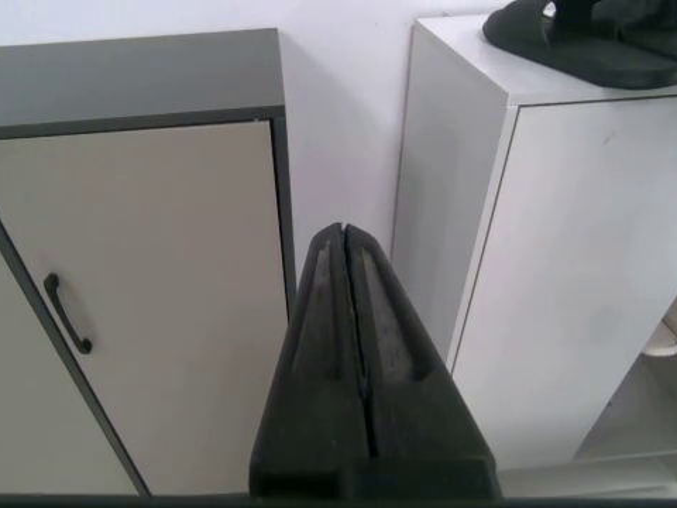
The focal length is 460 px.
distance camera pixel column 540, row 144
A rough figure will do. It's about 44cm away.
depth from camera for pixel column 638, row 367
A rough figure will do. Pixel column 638, row 367 sits about 102cm away.
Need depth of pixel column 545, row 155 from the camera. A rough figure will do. Estimated at 45cm.
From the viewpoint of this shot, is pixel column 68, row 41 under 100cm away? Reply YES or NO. YES
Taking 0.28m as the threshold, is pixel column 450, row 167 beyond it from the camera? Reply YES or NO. YES
